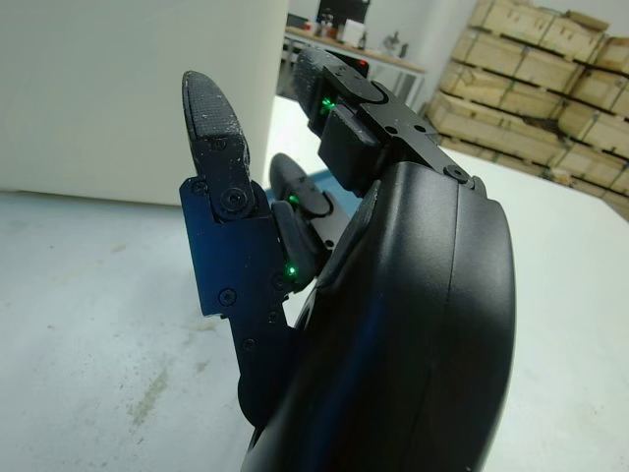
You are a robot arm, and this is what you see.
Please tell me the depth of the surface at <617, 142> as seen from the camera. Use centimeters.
243.0 centimeters.

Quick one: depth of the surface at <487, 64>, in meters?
The surface at <487, 64> sits about 2.637 meters away.

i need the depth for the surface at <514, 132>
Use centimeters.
About 253.8 centimeters.

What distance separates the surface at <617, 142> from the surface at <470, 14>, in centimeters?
My estimate is 173.7 centimeters.

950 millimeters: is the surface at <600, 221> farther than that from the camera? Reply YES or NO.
NO.

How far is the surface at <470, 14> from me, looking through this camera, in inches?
I'd estimate 108.9 inches.

